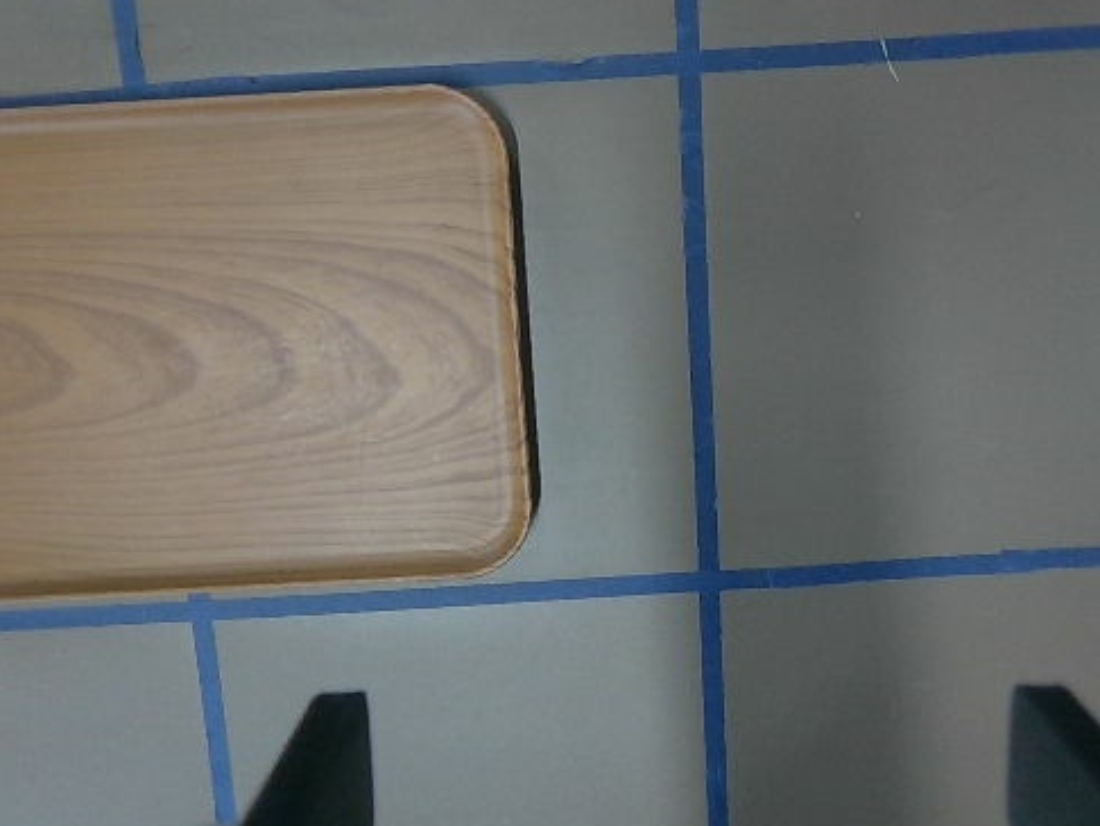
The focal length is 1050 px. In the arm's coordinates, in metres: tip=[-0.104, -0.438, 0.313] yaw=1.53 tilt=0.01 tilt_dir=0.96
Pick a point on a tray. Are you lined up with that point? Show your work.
Tray: at (195, 345)
Where the gripper would land: (624, 377)
Error right in the image ≈ -0.196 m
Error up in the image ≈ 0.020 m
Image right, in the arm's axes = (cos(yaw), sin(yaw)) = (cos(1.53), sin(1.53)) = (0.041, 0.999)
Image up, in the arm's axes = (-sin(yaw), cos(yaw)) = (-0.999, 0.041)
Move = error right · image right + error up · image up = -0.196 · (0.041, 0.999) + 0.020 · (-0.999, 0.041) = (-0.028, -0.195) m
Goal = tip + move = (-0.104, -0.438) + (-0.028, -0.195) = (-0.132, -0.633) m
Distance to move = √((-0.028)² + (-0.195)²) = 0.197 m
Lined up (within 0.02 m)? 0.197 ≥ 0.02, so no
